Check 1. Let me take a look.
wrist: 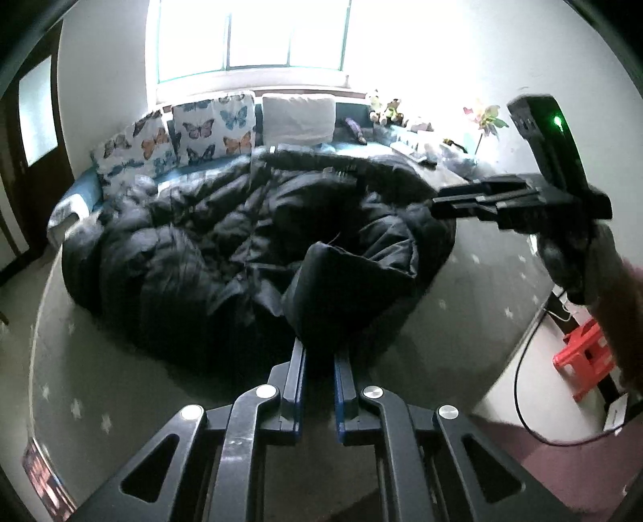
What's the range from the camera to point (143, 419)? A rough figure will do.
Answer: 20 centimeters
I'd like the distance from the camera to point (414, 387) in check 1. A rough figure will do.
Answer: 25 centimeters
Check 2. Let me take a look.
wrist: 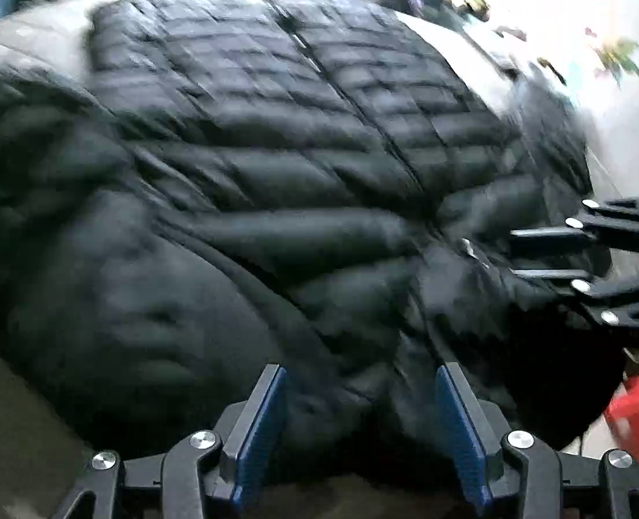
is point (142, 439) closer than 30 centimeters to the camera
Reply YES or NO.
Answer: YES
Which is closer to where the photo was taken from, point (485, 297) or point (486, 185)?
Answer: point (485, 297)
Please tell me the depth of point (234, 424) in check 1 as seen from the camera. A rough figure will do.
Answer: 6 centimeters
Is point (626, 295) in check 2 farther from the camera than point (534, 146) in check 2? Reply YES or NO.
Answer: NO
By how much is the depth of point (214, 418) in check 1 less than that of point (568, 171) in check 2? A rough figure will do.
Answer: 23 centimeters
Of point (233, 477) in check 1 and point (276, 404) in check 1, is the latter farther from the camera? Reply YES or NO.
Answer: YES
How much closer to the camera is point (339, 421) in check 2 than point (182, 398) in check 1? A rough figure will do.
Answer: 5 centimeters
